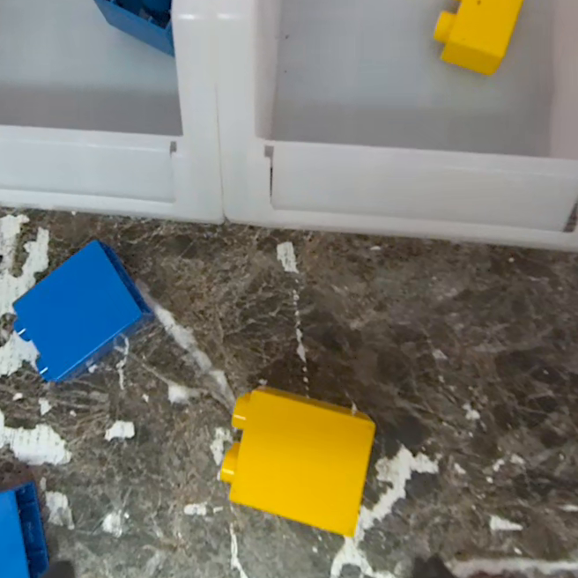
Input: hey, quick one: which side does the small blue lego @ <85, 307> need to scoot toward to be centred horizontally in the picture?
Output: Right.
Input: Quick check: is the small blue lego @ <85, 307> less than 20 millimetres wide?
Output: Nope.
